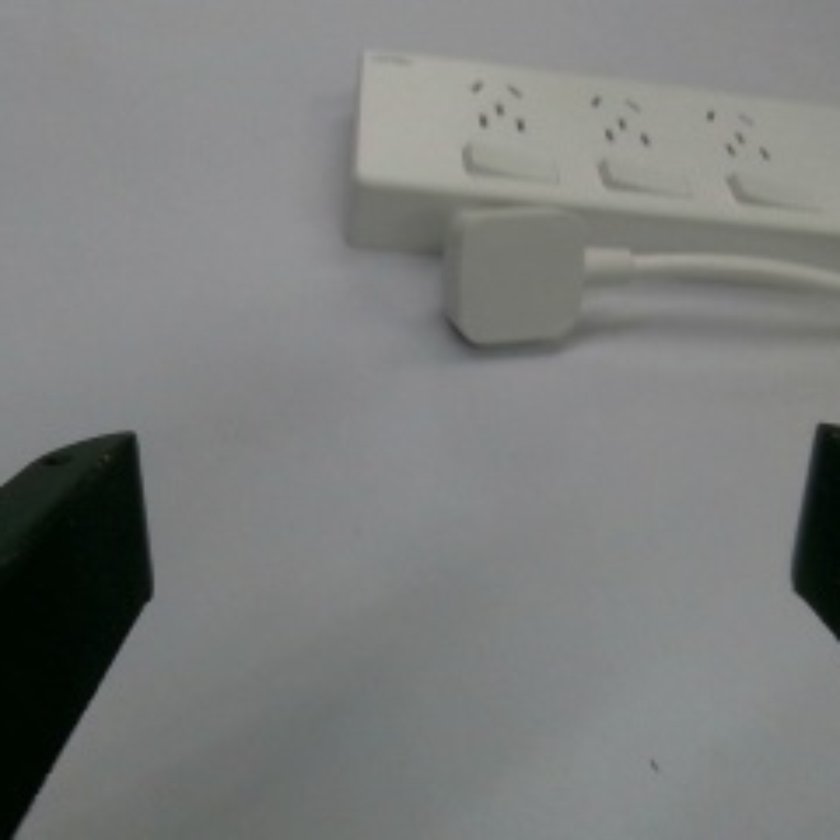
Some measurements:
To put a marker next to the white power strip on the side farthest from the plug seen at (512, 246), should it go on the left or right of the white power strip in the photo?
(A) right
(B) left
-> A
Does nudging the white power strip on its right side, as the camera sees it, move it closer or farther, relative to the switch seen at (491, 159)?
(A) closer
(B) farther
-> A
